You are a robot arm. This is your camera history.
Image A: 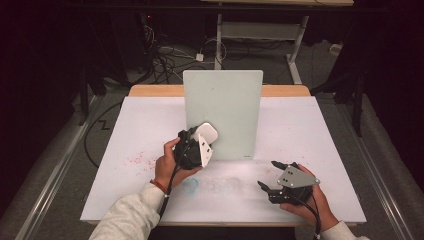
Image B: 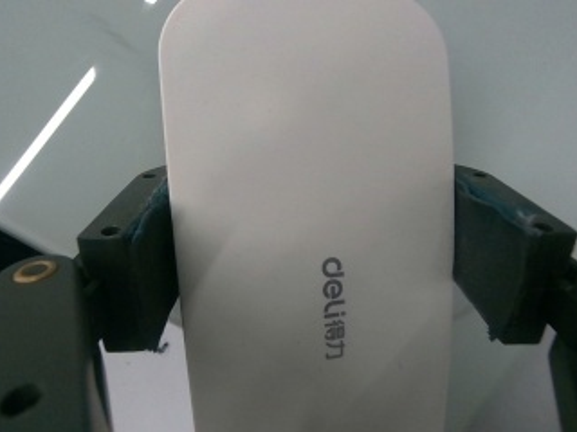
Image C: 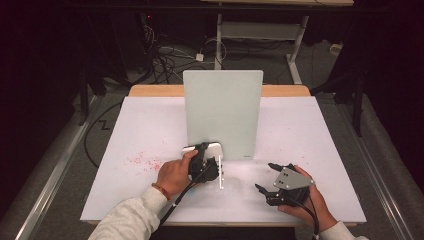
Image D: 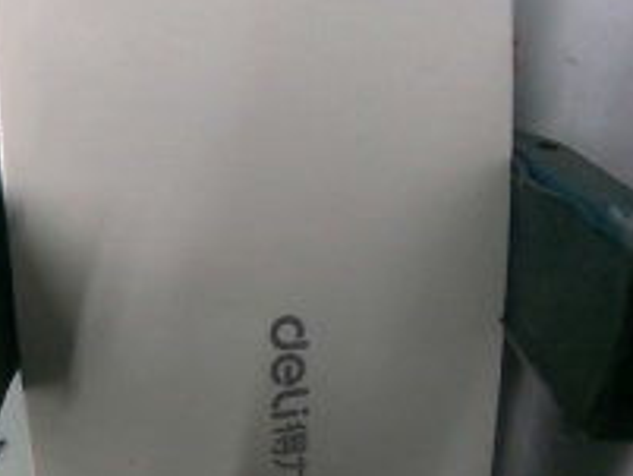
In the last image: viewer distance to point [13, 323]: 3.5 inches
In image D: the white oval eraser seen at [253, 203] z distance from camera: 3.6 inches
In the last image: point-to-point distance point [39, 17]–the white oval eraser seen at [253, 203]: 1.4 inches
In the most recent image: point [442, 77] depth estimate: 3.7 inches
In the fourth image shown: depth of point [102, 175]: 3.4 inches
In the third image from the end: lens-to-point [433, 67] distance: 3.6 inches
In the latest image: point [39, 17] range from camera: 3.2 inches
